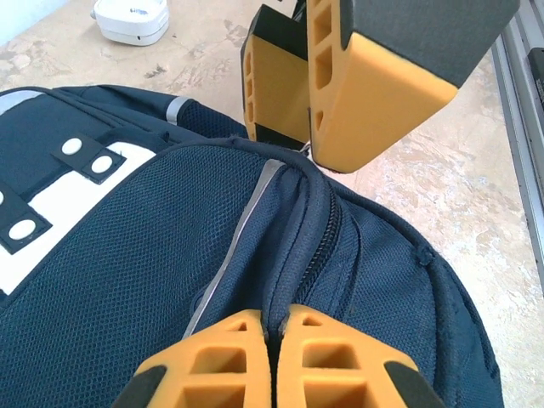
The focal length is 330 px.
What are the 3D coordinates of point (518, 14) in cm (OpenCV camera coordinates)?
(39.6, -29.7, 52.2)

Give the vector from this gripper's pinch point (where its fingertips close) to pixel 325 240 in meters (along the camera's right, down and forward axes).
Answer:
(0.016, -0.023, 0.006)

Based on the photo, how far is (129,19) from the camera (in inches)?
18.46

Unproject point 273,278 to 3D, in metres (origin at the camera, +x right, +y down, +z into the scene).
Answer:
(0.001, 0.020, 0.086)

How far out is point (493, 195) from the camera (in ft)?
1.00

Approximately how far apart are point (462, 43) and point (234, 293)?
0.10 m

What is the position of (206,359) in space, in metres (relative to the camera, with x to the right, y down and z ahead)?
(-0.013, 0.034, 0.071)

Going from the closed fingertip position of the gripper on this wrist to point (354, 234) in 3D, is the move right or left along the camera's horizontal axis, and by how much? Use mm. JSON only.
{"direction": "right", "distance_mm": 28}

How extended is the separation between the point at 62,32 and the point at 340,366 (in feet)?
2.12

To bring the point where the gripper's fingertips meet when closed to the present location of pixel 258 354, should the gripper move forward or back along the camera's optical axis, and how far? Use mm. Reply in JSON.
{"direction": "back", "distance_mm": 27}

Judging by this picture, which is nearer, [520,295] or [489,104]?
[520,295]

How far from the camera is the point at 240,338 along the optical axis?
0.07 metres

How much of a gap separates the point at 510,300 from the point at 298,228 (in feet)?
0.79

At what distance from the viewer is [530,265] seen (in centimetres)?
26.3

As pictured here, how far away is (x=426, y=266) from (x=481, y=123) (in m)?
0.33

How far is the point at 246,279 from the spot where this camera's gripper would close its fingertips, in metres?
0.02

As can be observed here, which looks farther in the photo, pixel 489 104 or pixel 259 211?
pixel 489 104

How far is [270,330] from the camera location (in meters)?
0.08

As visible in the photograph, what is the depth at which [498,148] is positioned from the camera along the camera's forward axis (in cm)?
34.4

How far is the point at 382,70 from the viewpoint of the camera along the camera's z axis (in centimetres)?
8.2

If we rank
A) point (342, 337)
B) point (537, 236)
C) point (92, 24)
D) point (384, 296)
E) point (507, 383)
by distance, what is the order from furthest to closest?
point (92, 24) → point (537, 236) → point (507, 383) → point (384, 296) → point (342, 337)

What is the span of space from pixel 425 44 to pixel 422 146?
292 mm

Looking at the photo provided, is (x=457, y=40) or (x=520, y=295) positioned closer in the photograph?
(x=457, y=40)

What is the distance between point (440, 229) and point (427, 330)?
0.685 feet

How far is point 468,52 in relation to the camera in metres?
0.09

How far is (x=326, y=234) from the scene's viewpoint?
10.1cm

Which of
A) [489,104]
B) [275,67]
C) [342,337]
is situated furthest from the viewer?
[489,104]
